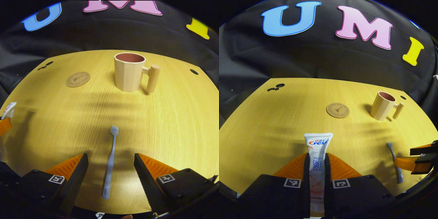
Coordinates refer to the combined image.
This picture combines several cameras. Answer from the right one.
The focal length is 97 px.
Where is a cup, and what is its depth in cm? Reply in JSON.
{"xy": [382, 106], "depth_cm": 29.5}
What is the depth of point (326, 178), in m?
0.071
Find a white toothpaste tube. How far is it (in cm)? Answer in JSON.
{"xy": [318, 143], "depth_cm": 13.5}
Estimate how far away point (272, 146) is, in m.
0.226
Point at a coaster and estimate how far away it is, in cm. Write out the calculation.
Location: (338, 110)
Endpoints: (326, 107), (349, 113)
Span in the image = √((349 − 326)² + (113 − 107)²) = 24 px
Physical span ≈ 9.0 cm
Distance = focal length × physical span / span in the image = 97 × 9.0 / 24 = 36.4 cm
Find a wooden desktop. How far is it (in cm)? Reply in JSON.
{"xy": [270, 128], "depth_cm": 27.5}
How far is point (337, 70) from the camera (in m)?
0.543
